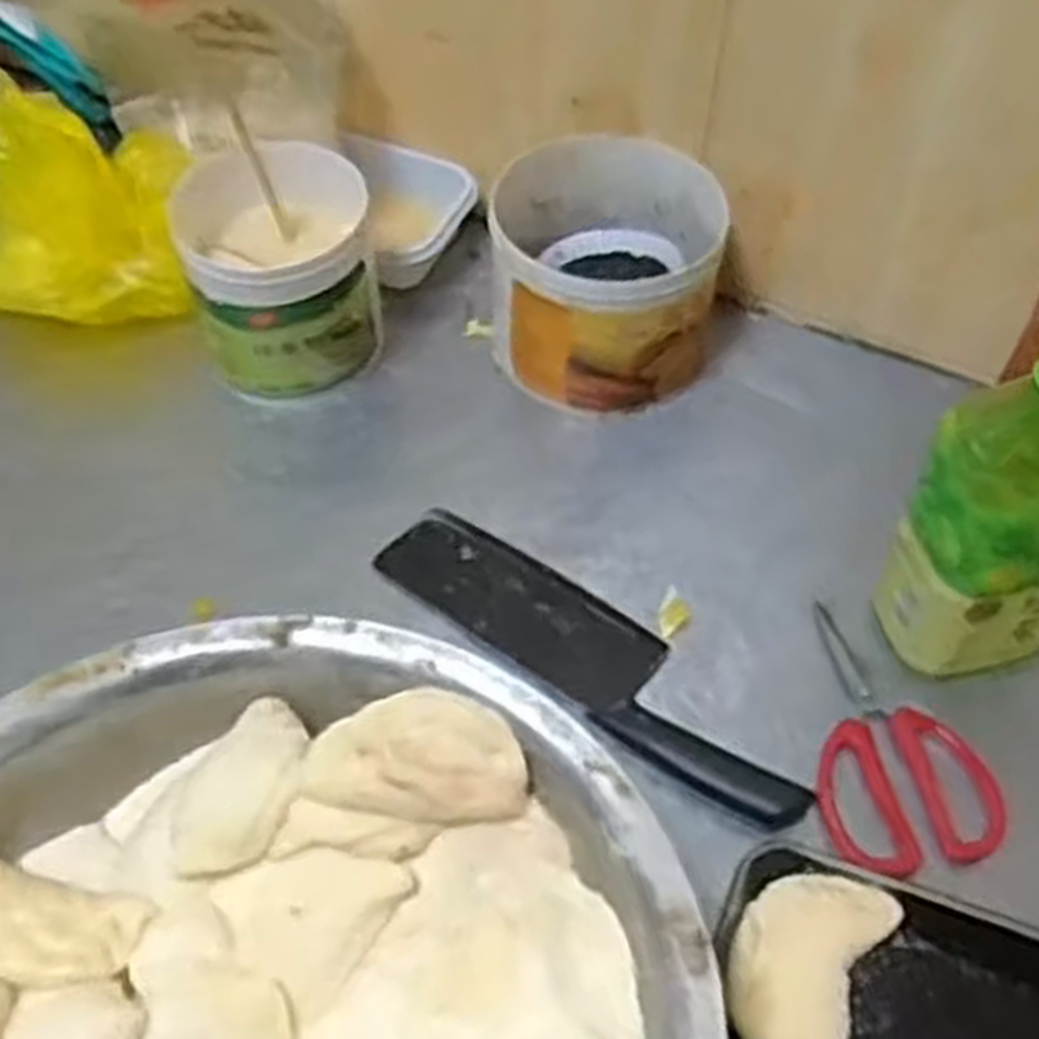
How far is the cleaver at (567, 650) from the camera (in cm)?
70.2
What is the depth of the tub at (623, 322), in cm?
82.8
